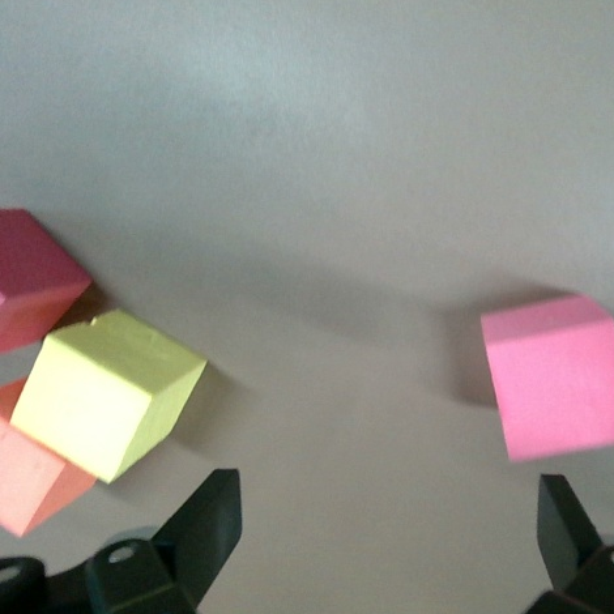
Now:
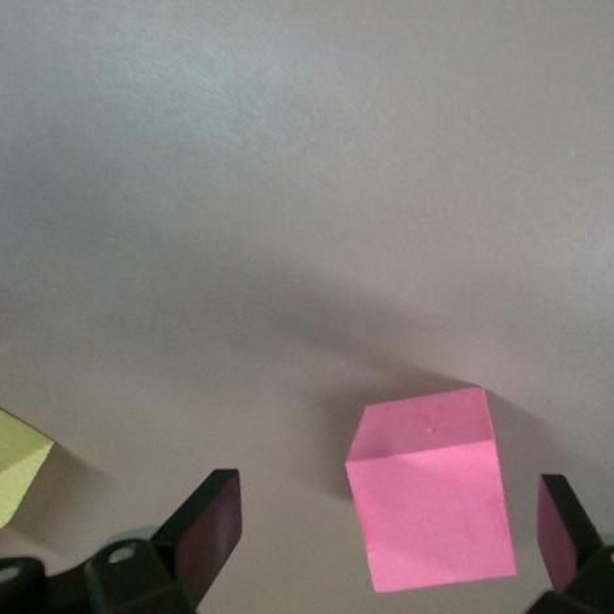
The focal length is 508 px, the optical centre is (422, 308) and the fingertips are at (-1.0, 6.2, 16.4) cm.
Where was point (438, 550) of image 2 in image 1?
[565, 420]
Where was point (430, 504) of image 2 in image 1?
[557, 380]
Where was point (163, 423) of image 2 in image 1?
[304, 342]
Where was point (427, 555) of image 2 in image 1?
[556, 425]
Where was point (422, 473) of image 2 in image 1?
[550, 353]
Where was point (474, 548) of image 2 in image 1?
[596, 417]
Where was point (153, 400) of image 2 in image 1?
[294, 321]
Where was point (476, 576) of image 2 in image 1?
[597, 442]
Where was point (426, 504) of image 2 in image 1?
[554, 380]
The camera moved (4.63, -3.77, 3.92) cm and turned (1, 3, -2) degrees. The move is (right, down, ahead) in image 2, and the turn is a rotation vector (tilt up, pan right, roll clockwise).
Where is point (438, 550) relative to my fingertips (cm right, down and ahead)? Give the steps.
Same point in image 1: (565, 420)
Lens distortion: small
Without the rotation = (565, 420) rotated by (-1, -3, 2) degrees = (533, 432)
Disparity in y = 432 − 550 = -118 px
Pixels from centre = 432 − 308 = 124 px
Depth = (focal length × move down − pixels from centre × move ahead) ÷ disparity = (508 × (-3.77) − 124 × 3.92) ÷ (-118) = (-1915.16 − 486.08) ÷ (-118) = -2401.24 ÷ (-118) = 20.3 cm
Right of the camera = (x − centre x) × depth ÷ focal length = (438 − 422) × 20.3 ÷ 508 = 0.6 cm
Down from the camera = (y − centre y) × depth ÷ focal length = (550 − 308) × 20.3 ÷ 508 = 9.7 cm
Offset = (right, down, depth) − fingertips = (0.6, 9.7, 20.3) − (-1.0, 6.2, 16.4) = (1.6, 3.5, 3.9) cm
If I closed now, would that point be between the fingertips? no
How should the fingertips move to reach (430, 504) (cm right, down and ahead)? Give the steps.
Same point in image 1: (557, 380)
Lens distortion: small
Without the rotation = (557, 380) rotated by (-1, -3, 2) degrees = (527, 392)
Disparity in y = 392 − 504 = -112 px
Pixels from centre = 392 − 308 = 84 px
Depth = (focal length × move down − pixels from centre × move ahead) ÷ disparity = (508 × (-3.77) − 84 × 3.92) ÷ (-112) = (-1915.16 − 329.28) ÷ (-112) = -2244.44 ÷ (-112) = 20.0 cm
Right of the camera = (x − centre x) × depth ÷ focal length = (430 − 422) × 20.0 ÷ 508 = 0.3 cm
Down from the camera = (y − centre y) × depth ÷ focal length = (504 − 308) × 20.0 ÷ 508 = 7.7 cm
Offset = (right, down, depth) − fingertips = (0.3, 7.7, 20.0) − (-1.0, 6.2, 16.4) = (1.3, 1.5, 3.6) cm
If I closed now, would that point be between the fingertips? no
